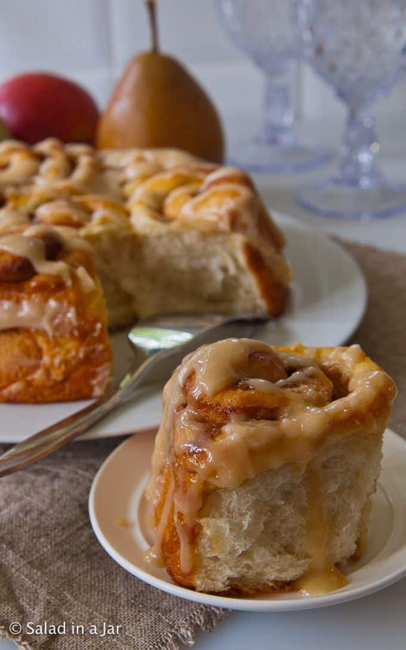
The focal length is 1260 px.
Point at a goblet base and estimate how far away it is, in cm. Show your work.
Location: (278, 157)
Opposite edges: (227, 156), (330, 157)
Apparent size = √((330 - 227)² + (157 - 156)²) = 103 px
Physical size ≈ 6.8 cm
Depth = focal length · physical size / apparent size = 1260 · 6.8 / 103 = 83.2 cm
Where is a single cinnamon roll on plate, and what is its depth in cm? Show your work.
Location: (267, 466)
Opposite edges: (199, 589), (329, 349)
Apparent size = √((329 - 199)² + (589 - 349)²) = 273 px
Physical size ≈ 8.9 cm
Depth = focal length · physical size / apparent size = 1260 · 8.9 / 273 = 41.1 cm
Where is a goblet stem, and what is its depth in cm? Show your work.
Location: (359, 152)
Opposite edges: (359, 109), (359, 186)
Apparent size = 186 - 109 = 77 px
Physical size ≈ 4.7 cm
Depth = focal length · physical size / apparent size = 1260 · 4.7 / 77 = 76.9 cm
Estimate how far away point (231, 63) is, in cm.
94.8
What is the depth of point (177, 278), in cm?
60.6
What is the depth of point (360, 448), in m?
0.415
